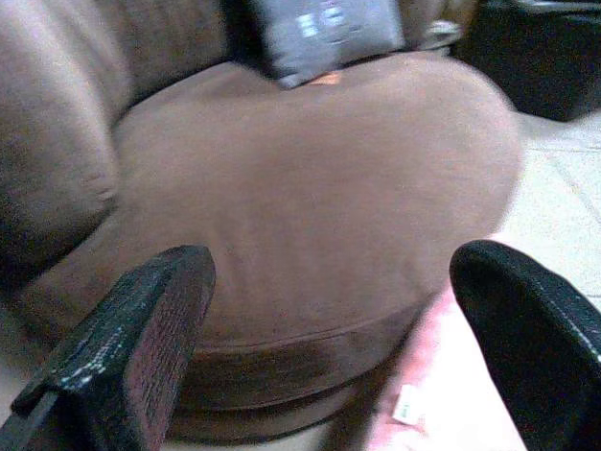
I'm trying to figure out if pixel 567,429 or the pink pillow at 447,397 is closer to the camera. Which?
pixel 567,429
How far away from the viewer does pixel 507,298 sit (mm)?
80 millimetres
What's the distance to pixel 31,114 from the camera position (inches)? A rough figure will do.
12 inches
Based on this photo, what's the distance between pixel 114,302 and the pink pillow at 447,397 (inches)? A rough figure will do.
14 inches
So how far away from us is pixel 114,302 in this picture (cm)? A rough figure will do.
7 centimetres
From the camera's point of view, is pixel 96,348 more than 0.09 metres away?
no
